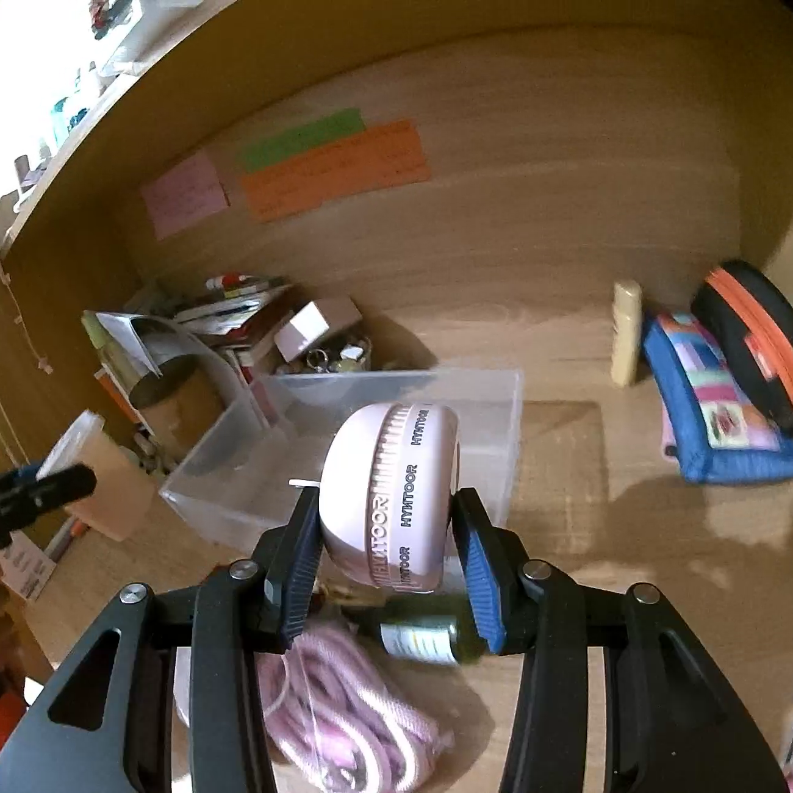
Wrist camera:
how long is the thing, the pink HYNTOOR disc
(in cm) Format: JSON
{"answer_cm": 5.5}
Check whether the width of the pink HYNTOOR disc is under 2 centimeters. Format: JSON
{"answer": false}
